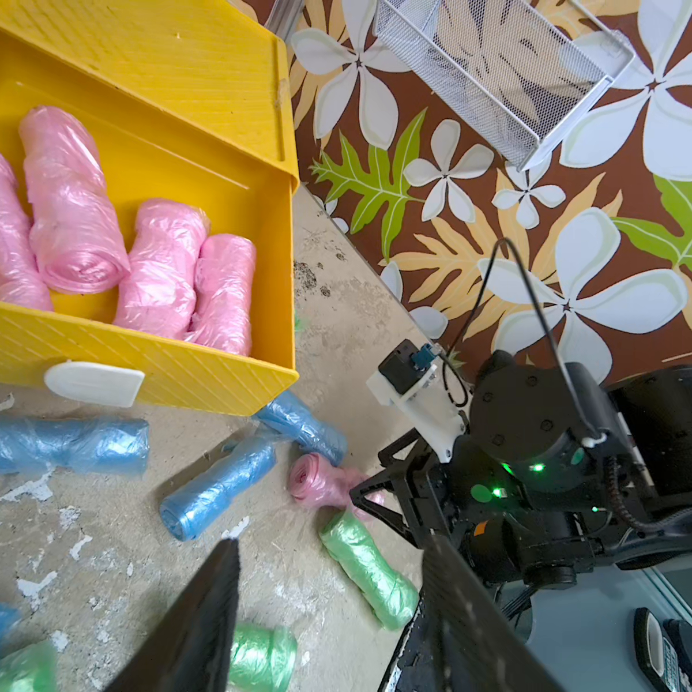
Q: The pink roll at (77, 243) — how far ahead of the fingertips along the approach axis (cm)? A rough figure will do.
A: 13 centimeters.
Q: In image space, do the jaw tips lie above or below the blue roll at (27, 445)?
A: Below.
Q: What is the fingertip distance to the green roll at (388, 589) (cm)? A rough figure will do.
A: 33 centimeters.
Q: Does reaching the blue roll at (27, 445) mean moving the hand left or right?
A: Left.
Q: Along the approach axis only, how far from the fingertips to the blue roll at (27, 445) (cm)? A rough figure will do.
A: 14 centimeters.
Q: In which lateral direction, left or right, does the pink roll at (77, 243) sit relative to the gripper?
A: Left.
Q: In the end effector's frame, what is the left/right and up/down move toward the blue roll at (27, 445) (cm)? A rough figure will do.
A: 21 centimeters left / 9 centimeters down.
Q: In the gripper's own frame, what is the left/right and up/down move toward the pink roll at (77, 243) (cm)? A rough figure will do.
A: 13 centimeters left / 4 centimeters up.
